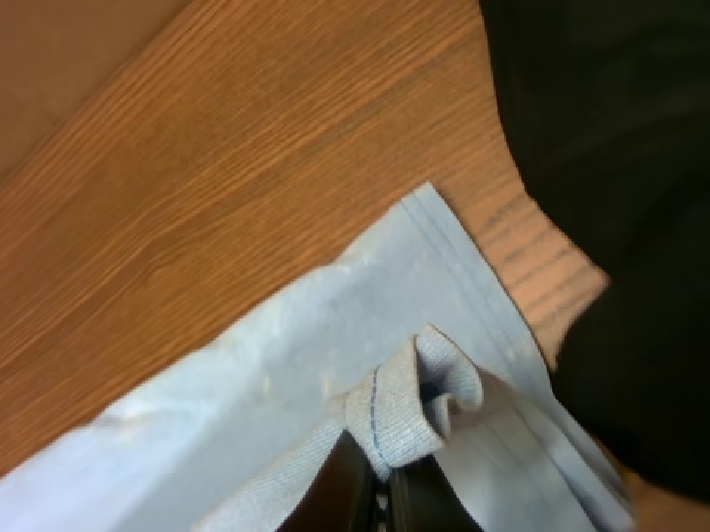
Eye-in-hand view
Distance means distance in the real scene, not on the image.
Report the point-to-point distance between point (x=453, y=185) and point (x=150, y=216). I get 201 mm.
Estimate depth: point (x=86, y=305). Point (x=86, y=305) sits about 326 mm away.
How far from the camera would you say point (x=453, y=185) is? I'd say 229 mm.
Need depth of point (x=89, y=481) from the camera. Approximately 288 mm.
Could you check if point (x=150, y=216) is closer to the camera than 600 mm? Yes.
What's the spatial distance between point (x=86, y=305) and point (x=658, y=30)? Roughly 352 mm.
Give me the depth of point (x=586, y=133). Depth: 190 mm.
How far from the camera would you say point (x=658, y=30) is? It's roughly 184 mm from the lens.
